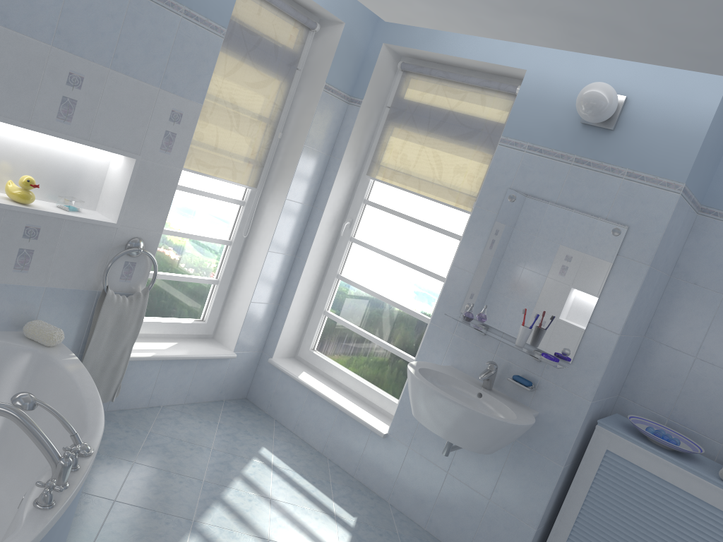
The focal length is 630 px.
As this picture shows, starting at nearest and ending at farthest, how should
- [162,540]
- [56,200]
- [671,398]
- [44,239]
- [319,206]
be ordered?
[162,540]
[44,239]
[56,200]
[671,398]
[319,206]

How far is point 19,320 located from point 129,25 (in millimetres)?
1369

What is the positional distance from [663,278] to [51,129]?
286 cm

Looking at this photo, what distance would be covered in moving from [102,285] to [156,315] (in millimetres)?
598

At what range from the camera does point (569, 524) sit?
2.95m

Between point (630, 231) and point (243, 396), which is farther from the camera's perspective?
point (243, 396)

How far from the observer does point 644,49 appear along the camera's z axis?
7.64ft

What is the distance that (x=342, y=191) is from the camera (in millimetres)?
3947

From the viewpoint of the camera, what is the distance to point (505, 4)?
2.39 meters

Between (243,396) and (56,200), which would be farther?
(243,396)

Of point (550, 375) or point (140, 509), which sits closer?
point (140, 509)

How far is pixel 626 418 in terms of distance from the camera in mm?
3157

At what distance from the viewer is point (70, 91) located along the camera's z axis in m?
2.58

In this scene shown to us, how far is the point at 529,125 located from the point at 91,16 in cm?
206

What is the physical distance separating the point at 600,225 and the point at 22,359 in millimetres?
2623

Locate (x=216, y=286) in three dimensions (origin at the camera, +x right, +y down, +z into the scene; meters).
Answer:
(-0.89, 0.10, 3.84)

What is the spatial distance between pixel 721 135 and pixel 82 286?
3.07 m

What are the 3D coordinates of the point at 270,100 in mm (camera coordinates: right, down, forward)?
(-522, -981, 3602)

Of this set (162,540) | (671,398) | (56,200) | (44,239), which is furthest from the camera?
(671,398)

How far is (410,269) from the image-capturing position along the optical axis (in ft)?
12.2

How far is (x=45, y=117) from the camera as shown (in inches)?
99.9

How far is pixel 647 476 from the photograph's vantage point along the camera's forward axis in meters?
2.78

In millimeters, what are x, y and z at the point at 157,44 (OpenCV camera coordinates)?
(-909, -1009, 2784)
